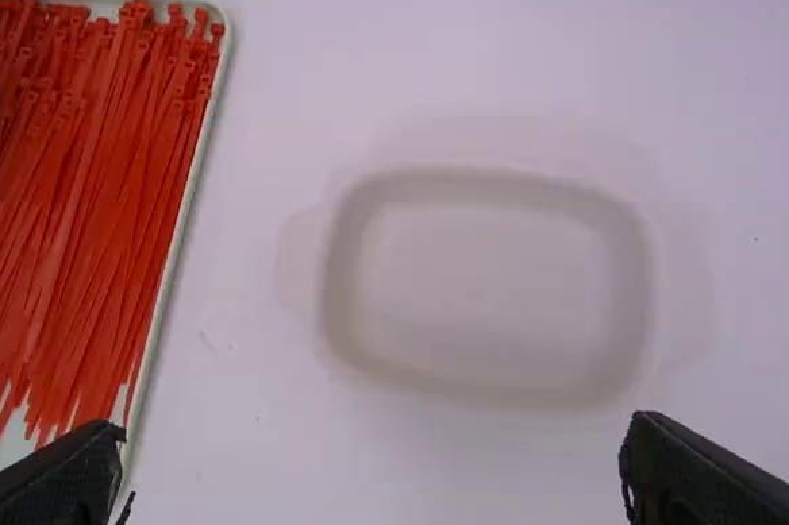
> Given the gripper's current pointing direction, how far ahead of the fingertips is the tray at (139, 219)?
Looks like 0.269 m.
> Find the distance between the white dish at (484, 278) and the camera.
0.332 m, roughly.
